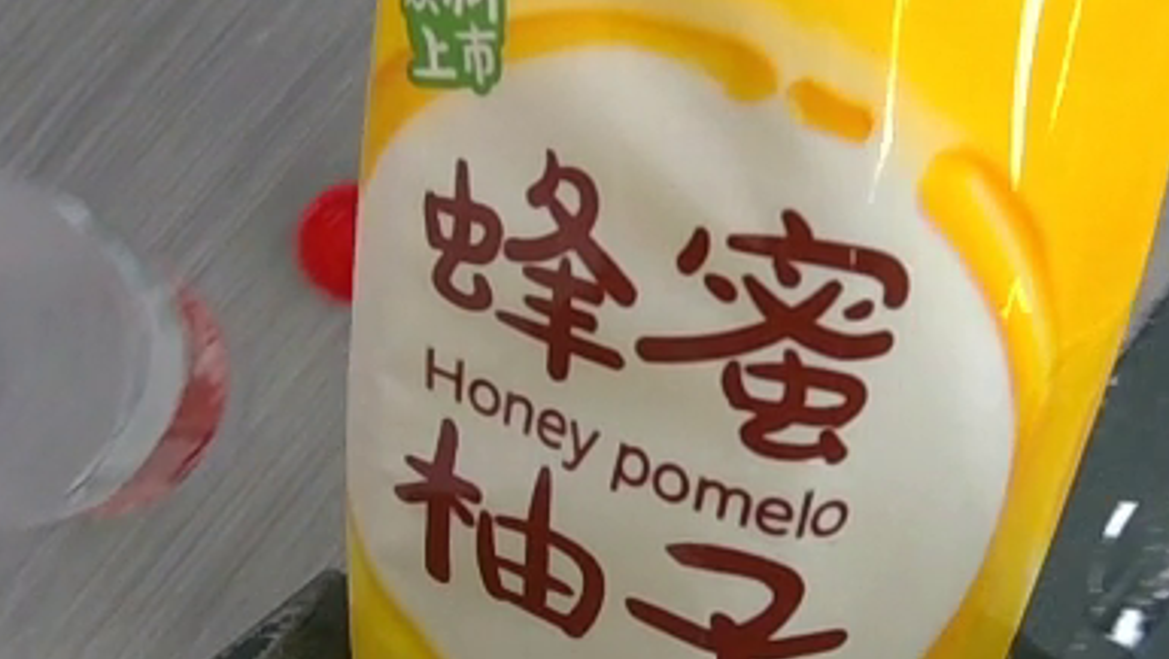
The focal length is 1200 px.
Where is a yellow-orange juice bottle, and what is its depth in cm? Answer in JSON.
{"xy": [794, 28], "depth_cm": 6.8}
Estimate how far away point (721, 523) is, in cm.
8.0
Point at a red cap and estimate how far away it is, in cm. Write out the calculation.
Position in the image: (326, 235)
Edges: (327, 189), (327, 293)
Apparent size = 293 - 189 = 104 px
True size ≈ 2.8 cm
Distance from the camera = focal length × true size / apparent size = 1200 × 2.8 / 104 = 32.3 cm
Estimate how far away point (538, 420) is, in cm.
8.2
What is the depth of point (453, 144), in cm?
7.9
